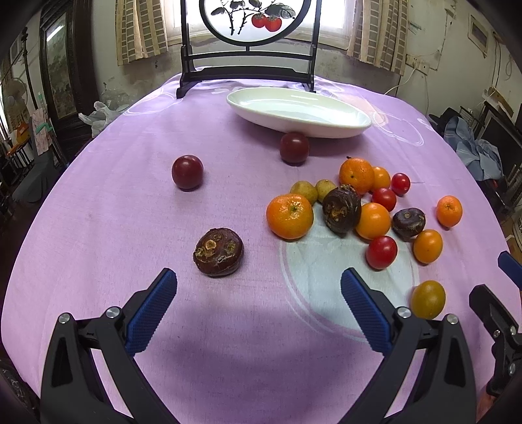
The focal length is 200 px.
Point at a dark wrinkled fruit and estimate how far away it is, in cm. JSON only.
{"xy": [341, 204], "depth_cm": 16.8}
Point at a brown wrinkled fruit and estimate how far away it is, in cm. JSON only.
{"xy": [408, 222], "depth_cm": 17.2}
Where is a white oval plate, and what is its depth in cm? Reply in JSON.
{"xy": [280, 109], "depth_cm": 35.0}
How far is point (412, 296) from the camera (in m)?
0.131
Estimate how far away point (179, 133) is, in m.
0.296
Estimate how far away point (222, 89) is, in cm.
43.8
